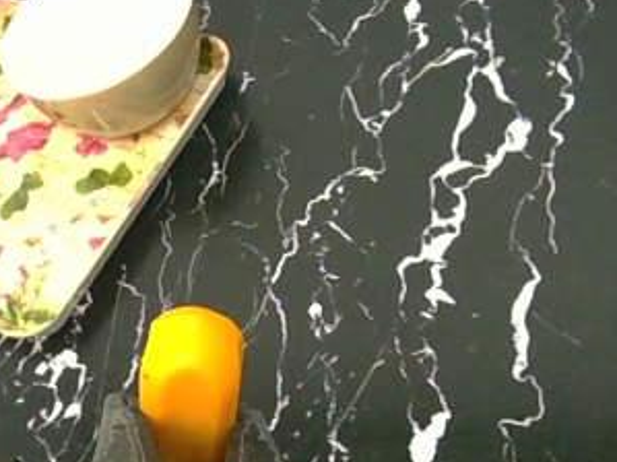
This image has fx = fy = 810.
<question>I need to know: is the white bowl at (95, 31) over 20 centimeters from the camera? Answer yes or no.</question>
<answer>Yes.</answer>
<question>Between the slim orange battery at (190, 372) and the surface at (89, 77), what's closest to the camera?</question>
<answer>slim orange battery at (190, 372)</answer>
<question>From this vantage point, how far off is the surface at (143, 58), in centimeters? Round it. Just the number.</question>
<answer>42</answer>
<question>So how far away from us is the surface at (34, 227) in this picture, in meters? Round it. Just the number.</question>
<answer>0.46</answer>
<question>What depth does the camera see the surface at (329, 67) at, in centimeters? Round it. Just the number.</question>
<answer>47</answer>
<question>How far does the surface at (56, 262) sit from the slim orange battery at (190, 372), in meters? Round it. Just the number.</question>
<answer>0.35</answer>
